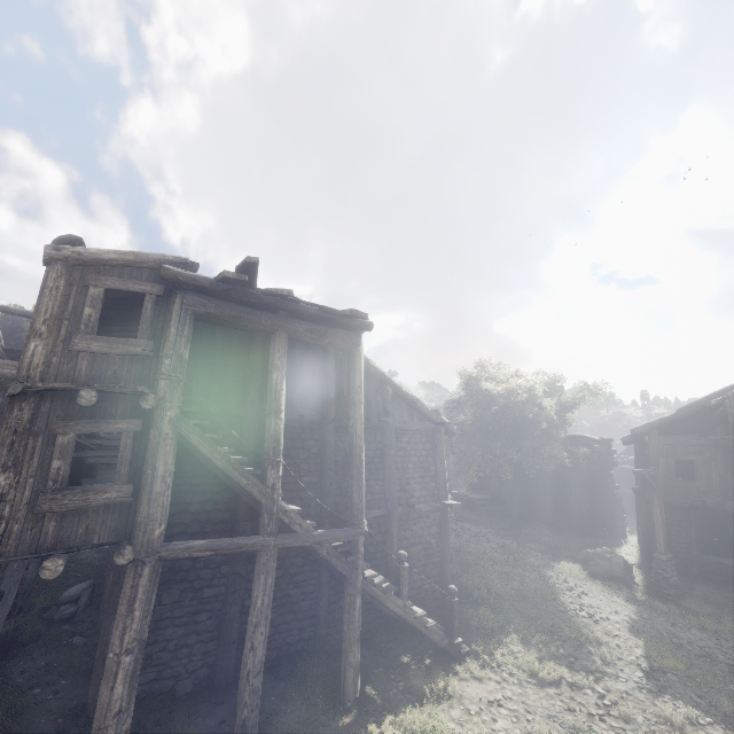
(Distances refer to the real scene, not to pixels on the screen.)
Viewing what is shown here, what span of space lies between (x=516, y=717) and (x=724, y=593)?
14515 millimetres

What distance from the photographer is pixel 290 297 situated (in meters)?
8.70

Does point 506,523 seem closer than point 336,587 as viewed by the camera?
No

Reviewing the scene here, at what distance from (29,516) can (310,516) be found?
6.52 m

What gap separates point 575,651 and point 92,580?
14888mm

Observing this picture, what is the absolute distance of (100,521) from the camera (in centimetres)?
665

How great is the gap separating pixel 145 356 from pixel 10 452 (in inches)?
101

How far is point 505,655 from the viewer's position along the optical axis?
10703mm

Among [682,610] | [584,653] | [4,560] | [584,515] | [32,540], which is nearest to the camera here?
[4,560]

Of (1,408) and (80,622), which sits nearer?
(80,622)

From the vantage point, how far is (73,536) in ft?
21.0

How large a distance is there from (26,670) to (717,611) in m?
22.5

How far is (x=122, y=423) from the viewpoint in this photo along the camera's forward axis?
702 cm

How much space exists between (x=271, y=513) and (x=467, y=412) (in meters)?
18.3

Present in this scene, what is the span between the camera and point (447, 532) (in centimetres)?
1348

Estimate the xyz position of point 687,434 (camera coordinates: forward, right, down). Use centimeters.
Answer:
(1916, 1673, 350)

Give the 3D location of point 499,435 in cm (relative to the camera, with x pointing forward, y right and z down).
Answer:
(2572, 928, 478)

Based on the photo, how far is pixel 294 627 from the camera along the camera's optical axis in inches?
400

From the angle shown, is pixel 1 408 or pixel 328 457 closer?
pixel 328 457

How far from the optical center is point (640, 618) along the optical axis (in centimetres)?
1287

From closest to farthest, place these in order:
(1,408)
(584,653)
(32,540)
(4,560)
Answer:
1. (4,560)
2. (32,540)
3. (584,653)
4. (1,408)

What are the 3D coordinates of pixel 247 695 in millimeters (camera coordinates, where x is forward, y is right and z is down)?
(7246, -2366, 6488)

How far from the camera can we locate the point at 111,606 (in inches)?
317
